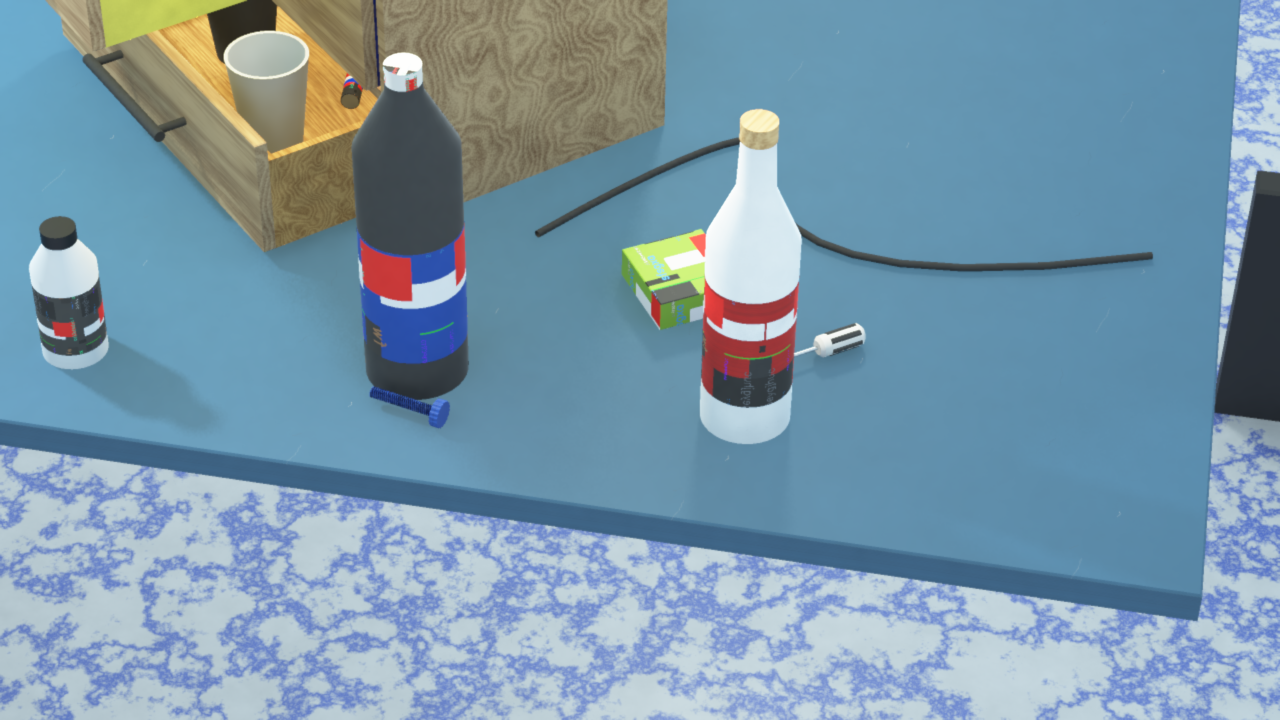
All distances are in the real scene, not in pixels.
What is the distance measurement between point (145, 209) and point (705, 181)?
51.4cm

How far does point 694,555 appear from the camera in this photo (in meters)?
3.484

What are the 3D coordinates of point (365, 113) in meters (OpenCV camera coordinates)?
(-0.259, -0.233, 2.678)

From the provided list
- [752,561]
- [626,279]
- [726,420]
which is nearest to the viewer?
[726,420]

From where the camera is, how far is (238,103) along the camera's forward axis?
2583 millimetres

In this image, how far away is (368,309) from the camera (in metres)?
2.348

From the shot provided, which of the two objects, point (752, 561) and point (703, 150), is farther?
point (752, 561)

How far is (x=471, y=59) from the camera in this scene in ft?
8.222

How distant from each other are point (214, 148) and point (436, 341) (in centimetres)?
32.4

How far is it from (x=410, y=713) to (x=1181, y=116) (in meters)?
1.158

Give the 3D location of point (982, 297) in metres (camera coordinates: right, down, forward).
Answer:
(0.302, -0.055, 2.504)

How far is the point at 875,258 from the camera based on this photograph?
253.5 cm

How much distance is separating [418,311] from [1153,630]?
1.383 meters

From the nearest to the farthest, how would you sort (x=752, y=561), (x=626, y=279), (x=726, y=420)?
(x=726, y=420) < (x=626, y=279) < (x=752, y=561)

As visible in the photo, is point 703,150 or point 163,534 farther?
point 163,534

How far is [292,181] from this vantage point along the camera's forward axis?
2.492m

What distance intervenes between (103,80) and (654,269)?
1.812ft

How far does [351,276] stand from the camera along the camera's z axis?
251.4 cm

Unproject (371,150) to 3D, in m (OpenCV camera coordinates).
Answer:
(-0.212, -0.166, 2.243)

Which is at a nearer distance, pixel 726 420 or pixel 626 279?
pixel 726 420

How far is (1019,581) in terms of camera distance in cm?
225.2

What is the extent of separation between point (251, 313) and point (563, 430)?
31.3 cm

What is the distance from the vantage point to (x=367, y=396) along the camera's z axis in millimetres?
2391
